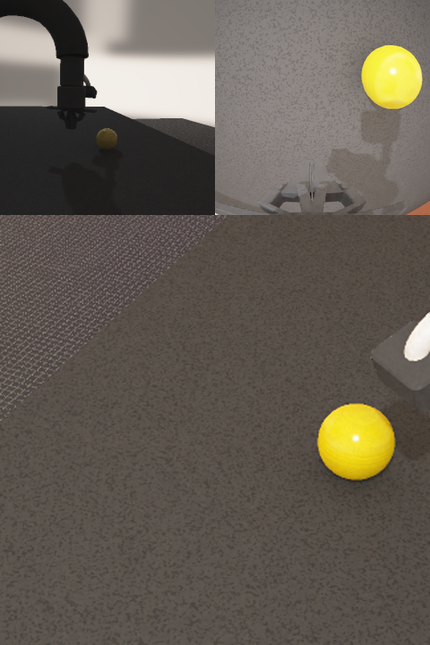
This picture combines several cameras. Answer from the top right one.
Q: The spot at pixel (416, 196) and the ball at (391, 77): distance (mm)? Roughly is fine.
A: Roughly 508 mm
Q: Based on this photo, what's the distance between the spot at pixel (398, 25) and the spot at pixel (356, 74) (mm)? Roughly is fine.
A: Roughly 75 mm
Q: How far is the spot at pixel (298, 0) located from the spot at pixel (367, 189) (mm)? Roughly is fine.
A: Roughly 333 mm
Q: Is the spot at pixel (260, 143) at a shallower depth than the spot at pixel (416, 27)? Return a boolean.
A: False
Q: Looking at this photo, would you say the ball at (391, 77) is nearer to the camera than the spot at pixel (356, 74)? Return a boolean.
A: True
